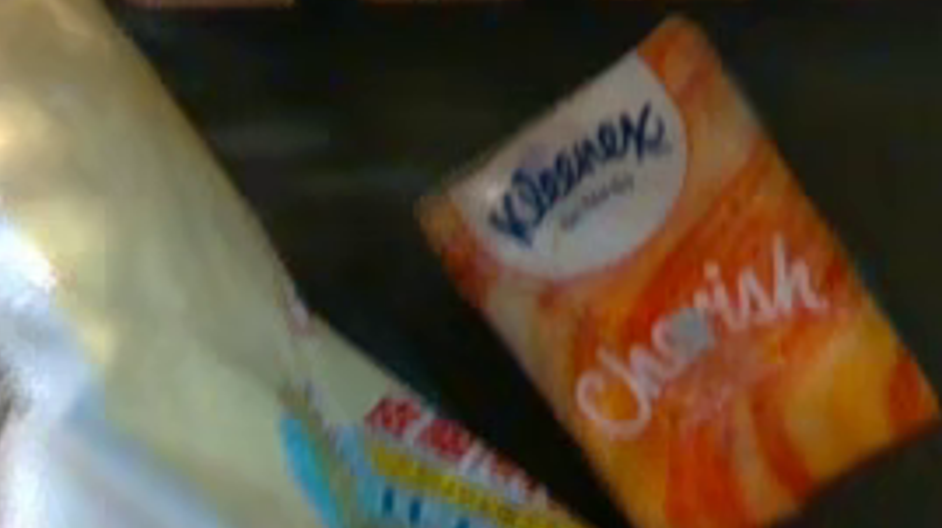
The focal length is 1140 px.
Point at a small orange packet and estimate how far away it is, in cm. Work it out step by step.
Location: (642, 253)
Edges: (550, 113), (804, 502)
Size in pixels = sqrt((804 - 550)^2 + (502 - 113)^2) = 465 px
Real size ≈ 7.5 cm
Depth = focal length * real size / size in pixels = 1140 * 7.5 / 465 = 18.4 cm
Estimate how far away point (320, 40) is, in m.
0.20
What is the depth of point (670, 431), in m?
0.18
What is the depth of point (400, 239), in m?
0.20
